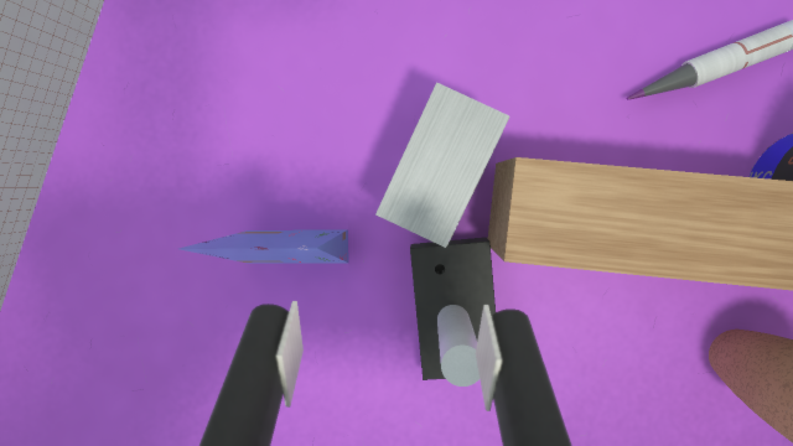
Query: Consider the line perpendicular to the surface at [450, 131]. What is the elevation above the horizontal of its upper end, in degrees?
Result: 90 deg
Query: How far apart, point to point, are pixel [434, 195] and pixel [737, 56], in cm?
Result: 18.1 centimetres
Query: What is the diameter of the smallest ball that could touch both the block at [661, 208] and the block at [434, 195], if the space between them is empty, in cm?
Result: 1.0 centimetres
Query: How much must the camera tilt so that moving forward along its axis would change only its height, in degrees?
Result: 6 deg
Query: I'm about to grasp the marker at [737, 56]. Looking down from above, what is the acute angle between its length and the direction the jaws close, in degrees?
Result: 22 deg
